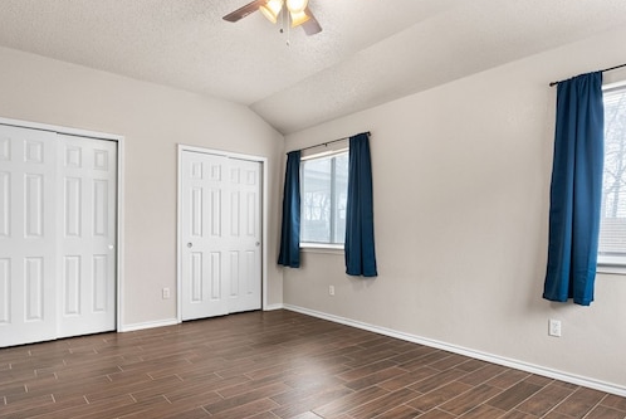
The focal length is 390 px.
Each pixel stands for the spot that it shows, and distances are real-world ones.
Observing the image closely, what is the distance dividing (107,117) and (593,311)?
4691mm

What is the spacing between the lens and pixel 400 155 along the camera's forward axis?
4151mm

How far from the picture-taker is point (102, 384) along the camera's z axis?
106 inches

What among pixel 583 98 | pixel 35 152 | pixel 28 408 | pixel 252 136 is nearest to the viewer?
pixel 28 408

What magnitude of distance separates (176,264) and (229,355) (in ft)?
5.22

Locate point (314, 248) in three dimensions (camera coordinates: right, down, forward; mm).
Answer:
(20, 511, 5088)

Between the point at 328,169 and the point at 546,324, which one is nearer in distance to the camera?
the point at 546,324

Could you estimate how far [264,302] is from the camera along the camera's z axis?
5356mm

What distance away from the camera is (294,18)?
2689 mm

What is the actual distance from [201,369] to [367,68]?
311cm

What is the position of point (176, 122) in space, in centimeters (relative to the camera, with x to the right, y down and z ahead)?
(-160, -101, 462)

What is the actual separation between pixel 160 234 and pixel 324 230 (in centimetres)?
202

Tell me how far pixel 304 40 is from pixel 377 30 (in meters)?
0.64

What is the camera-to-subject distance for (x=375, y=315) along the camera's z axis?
4.29 metres

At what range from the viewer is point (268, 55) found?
3842 mm

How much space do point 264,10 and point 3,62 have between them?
2.67 m

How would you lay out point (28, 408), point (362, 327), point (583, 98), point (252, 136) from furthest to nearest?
point (252, 136), point (362, 327), point (583, 98), point (28, 408)

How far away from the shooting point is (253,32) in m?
3.40

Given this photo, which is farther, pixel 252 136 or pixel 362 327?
pixel 252 136

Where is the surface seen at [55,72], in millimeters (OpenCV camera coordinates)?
(-2511, -1332, 3853)

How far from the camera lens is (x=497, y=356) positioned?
3291 millimetres

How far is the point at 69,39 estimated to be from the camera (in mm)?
3471

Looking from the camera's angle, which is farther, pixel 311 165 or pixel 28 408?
pixel 311 165
